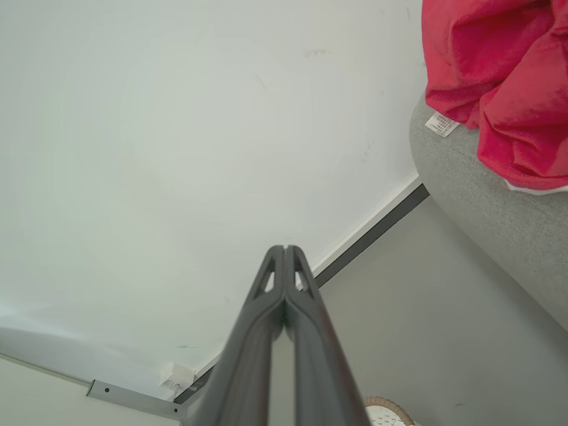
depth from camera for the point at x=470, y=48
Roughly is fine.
9 in
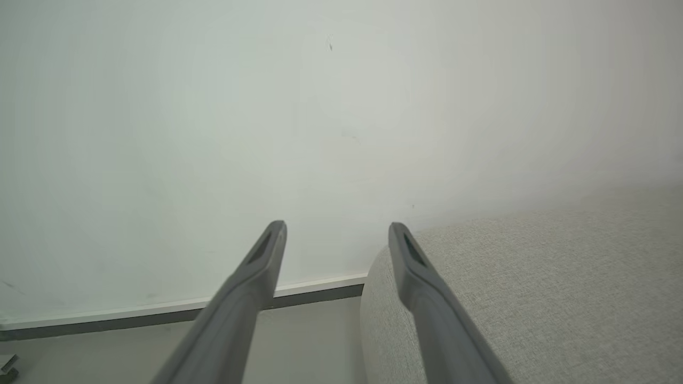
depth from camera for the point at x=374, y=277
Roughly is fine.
14 in
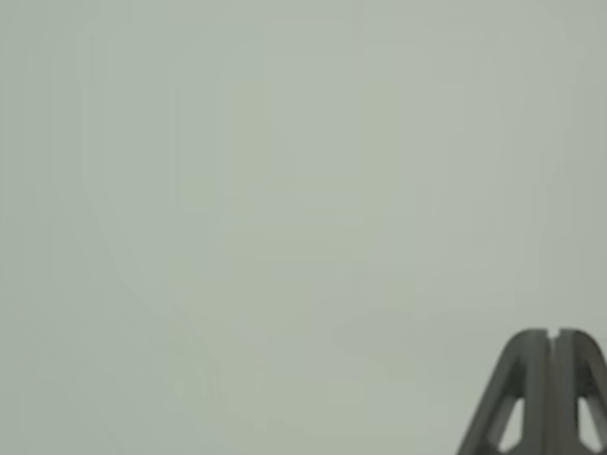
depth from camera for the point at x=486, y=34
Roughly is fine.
23 in
